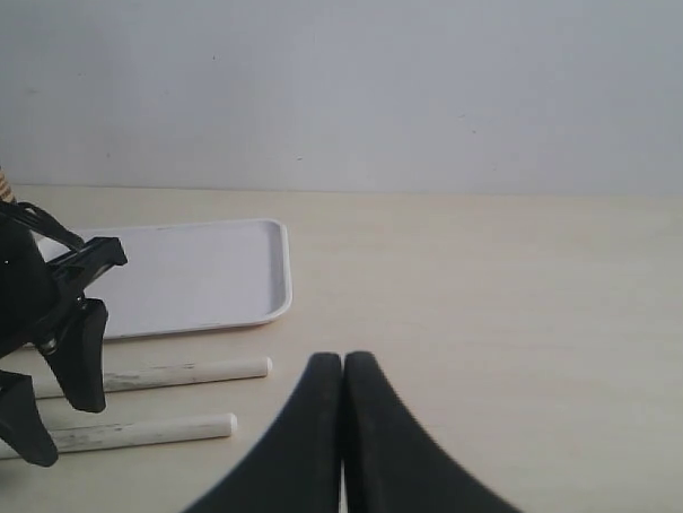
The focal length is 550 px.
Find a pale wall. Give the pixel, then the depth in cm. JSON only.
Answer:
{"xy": [428, 80], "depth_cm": 62.1}

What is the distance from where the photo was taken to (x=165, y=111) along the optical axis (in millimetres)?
674

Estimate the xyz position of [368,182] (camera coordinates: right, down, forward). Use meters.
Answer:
(0.034, -0.093, 0.697)

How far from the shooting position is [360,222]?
0.64m

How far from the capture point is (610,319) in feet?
1.56

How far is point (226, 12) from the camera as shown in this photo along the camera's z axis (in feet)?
1.98

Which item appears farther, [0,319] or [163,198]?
[163,198]

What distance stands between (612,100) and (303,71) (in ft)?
1.13

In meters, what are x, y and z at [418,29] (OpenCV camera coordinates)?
(0.082, -0.243, 0.593)

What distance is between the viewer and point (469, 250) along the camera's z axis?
0.58 meters

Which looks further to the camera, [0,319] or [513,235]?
[513,235]

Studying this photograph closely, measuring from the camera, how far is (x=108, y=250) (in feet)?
1.16

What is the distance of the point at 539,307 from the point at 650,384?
0.350ft

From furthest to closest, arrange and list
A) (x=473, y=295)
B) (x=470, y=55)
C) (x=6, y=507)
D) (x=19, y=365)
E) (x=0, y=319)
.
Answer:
(x=470, y=55), (x=473, y=295), (x=19, y=365), (x=6, y=507), (x=0, y=319)

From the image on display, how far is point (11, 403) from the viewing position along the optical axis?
28.7cm

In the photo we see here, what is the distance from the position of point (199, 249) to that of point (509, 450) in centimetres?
36.7

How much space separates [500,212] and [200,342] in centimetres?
38.0

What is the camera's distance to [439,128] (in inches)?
25.59
